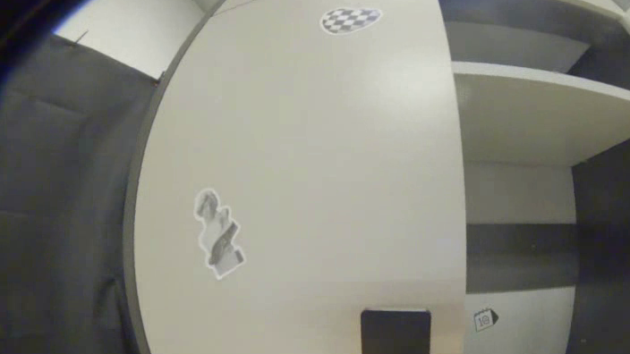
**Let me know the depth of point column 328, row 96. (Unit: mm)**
Around 198 mm.

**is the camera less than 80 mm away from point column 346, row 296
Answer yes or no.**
No.

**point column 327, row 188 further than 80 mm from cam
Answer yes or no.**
Yes.

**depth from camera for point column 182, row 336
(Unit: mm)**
Around 188 mm.

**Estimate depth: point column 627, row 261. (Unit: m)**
Around 0.179 m.

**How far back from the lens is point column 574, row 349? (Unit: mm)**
Around 240 mm.

